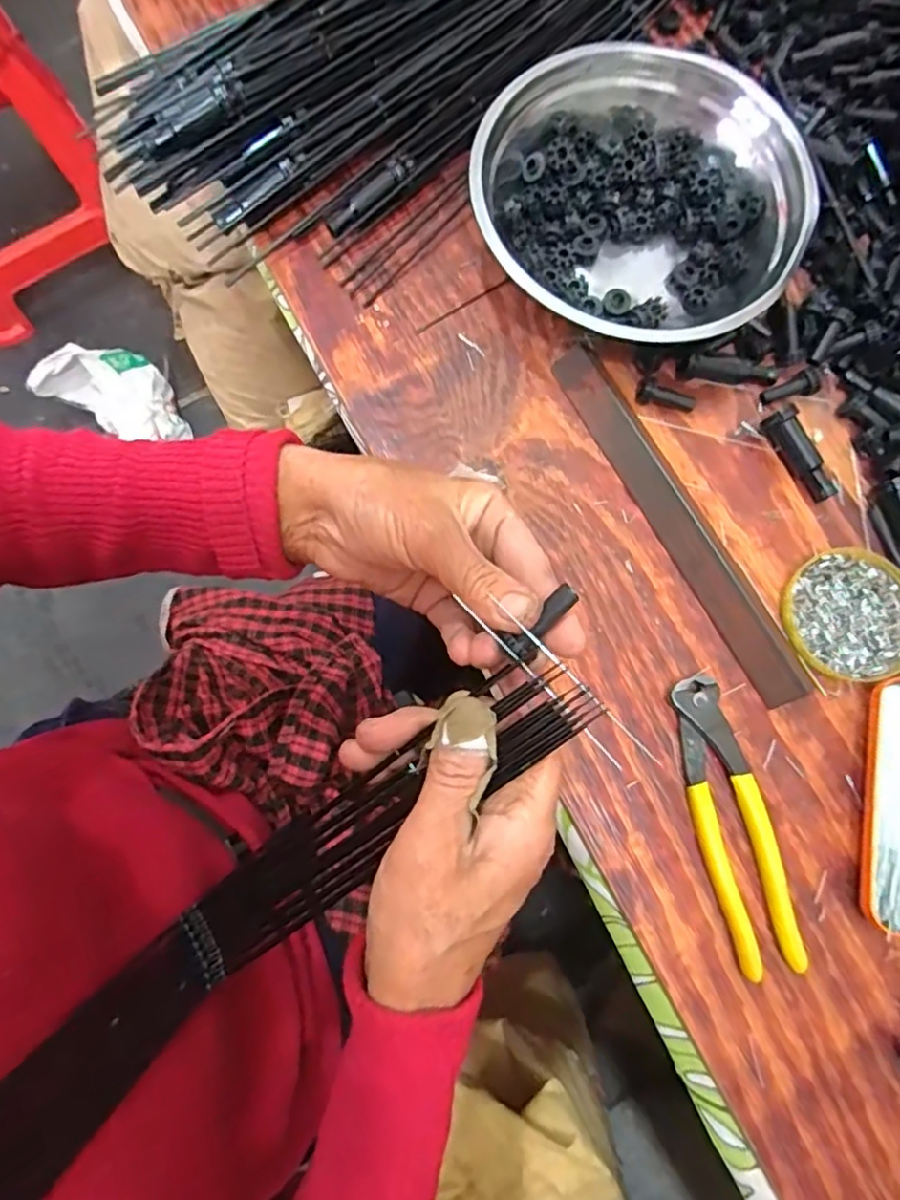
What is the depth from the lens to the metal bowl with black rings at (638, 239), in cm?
43.1
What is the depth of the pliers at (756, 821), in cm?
37.1
